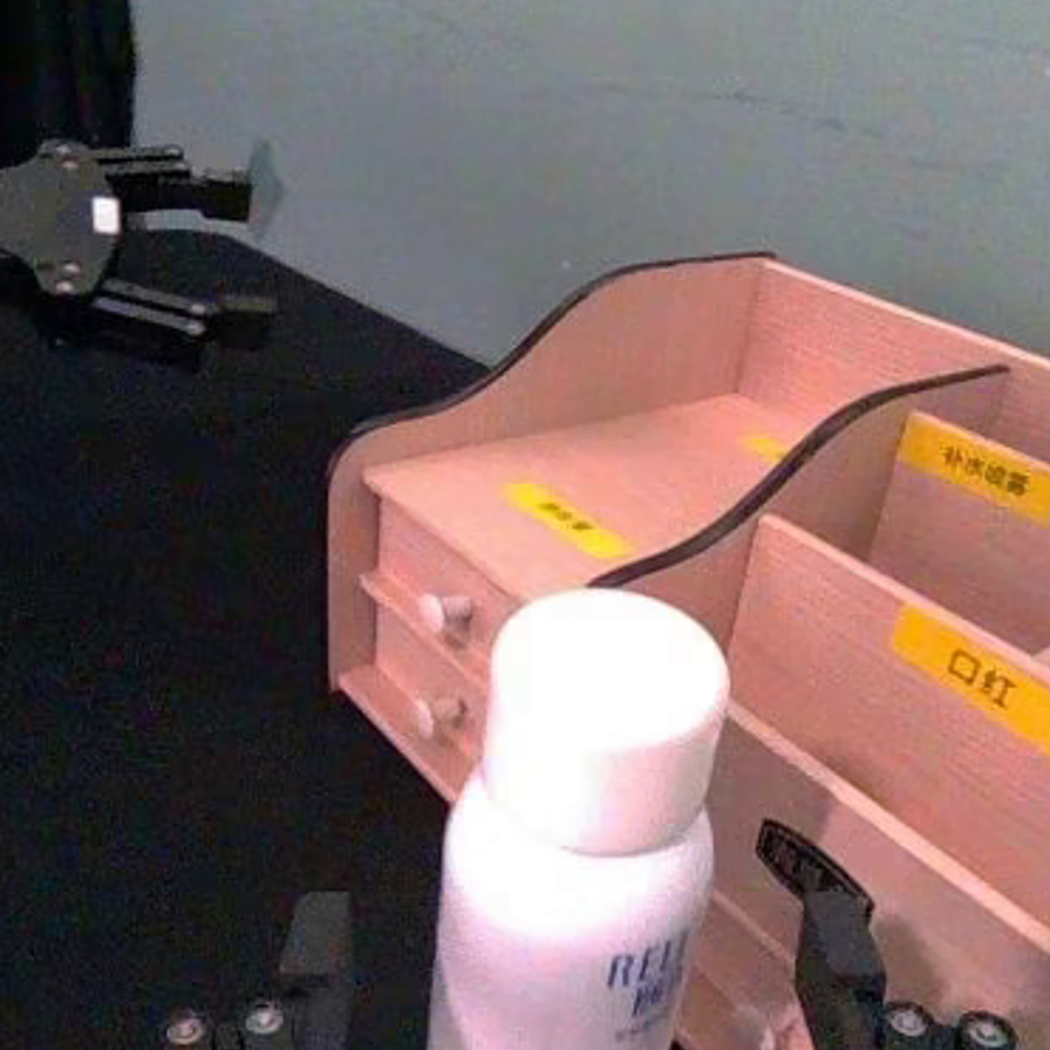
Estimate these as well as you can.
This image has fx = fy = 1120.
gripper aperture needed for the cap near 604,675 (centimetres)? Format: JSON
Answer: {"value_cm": 3.2}
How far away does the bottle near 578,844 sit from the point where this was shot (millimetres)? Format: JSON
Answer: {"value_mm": 160}
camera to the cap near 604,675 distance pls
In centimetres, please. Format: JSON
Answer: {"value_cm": 15.8}
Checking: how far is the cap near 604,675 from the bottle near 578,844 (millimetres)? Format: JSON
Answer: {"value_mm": 25}
